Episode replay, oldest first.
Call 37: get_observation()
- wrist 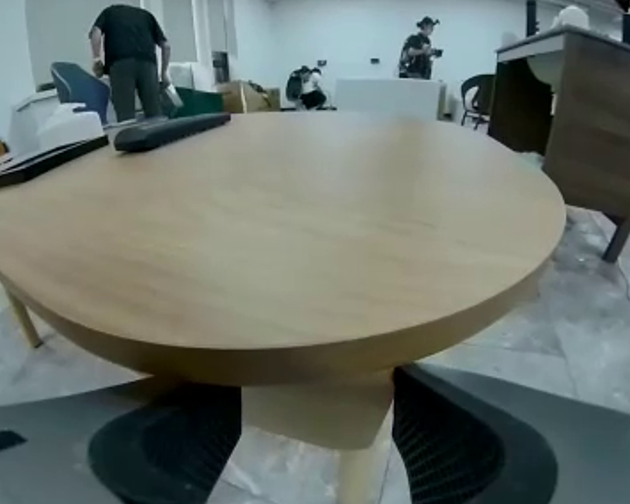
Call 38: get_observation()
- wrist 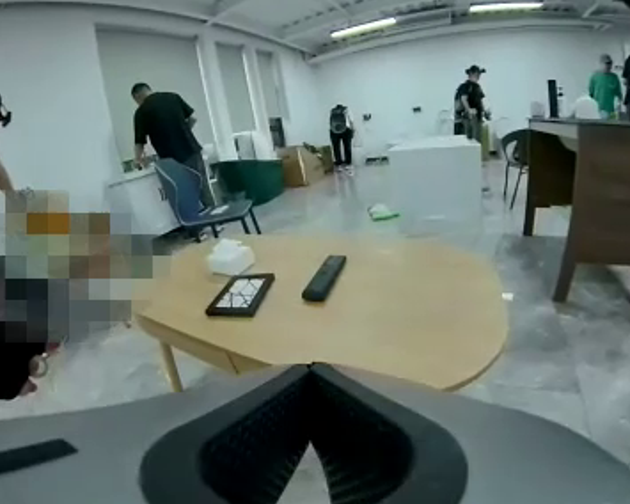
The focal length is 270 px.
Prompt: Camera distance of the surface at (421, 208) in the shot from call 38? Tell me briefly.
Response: Roughly 216.2cm from the viewpoint.

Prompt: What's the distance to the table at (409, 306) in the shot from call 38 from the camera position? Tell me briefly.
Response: Looks like 47.2cm.

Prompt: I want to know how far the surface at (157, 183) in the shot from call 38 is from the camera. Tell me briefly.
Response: Estimated at 226.5cm.

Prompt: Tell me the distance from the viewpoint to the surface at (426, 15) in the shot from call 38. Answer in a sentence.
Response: The surface at (426, 15) in the shot from call 38 sits about 348.9cm away.

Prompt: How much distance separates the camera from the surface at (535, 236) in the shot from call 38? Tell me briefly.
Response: Approximately 147.9cm.

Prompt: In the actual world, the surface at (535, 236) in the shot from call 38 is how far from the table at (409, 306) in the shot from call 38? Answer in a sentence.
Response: The distance is about 165.3cm.

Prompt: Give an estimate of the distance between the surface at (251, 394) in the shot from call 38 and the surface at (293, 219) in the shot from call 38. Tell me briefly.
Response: Around 269.7cm, point to point.

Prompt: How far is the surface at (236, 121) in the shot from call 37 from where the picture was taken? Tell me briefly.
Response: Approximately 35.7cm.

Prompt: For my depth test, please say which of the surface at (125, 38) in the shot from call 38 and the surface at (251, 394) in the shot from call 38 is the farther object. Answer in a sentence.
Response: The surface at (125, 38) in the shot from call 38 is the more distant one.

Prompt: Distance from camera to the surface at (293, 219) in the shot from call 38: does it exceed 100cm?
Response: Yes.

